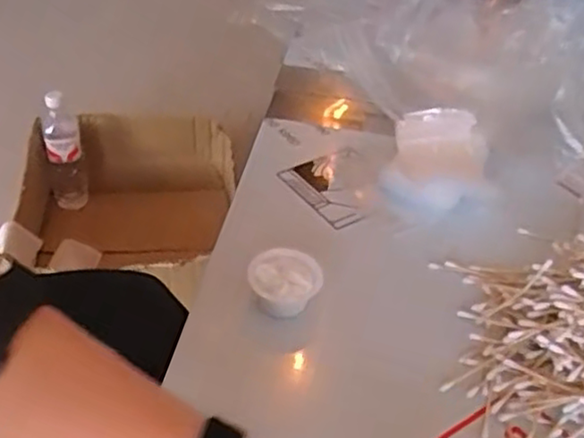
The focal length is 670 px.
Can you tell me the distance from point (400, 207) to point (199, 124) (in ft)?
2.32

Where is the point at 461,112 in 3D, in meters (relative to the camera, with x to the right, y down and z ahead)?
(0.161, -0.102, 0.641)

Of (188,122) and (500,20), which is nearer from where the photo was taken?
(500,20)

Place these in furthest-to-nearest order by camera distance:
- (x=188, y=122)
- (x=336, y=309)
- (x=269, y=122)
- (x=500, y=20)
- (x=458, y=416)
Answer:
(x=188, y=122) → (x=500, y=20) → (x=269, y=122) → (x=336, y=309) → (x=458, y=416)

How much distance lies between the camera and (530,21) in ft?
2.44

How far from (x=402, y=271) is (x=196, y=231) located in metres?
0.78

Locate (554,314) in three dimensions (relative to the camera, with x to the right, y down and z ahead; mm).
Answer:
(180, 65, 465)

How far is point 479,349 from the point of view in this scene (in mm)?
475

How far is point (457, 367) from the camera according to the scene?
1.532 feet

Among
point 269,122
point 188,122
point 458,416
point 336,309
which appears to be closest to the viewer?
point 458,416

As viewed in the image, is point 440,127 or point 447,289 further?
point 440,127

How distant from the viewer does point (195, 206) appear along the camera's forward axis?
1268 mm

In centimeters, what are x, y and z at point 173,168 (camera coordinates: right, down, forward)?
(-22.3, -9.6, 125.7)

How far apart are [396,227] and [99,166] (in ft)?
2.70

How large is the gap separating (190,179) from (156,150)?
0.08 meters

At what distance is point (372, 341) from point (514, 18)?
458 millimetres

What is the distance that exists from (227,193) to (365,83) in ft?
1.80

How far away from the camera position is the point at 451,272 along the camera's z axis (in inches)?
21.15

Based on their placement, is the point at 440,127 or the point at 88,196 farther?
the point at 88,196

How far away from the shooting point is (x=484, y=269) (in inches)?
21.36

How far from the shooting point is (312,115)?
727 mm

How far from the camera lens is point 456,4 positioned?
2.541 ft

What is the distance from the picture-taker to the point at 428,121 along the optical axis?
0.64 meters
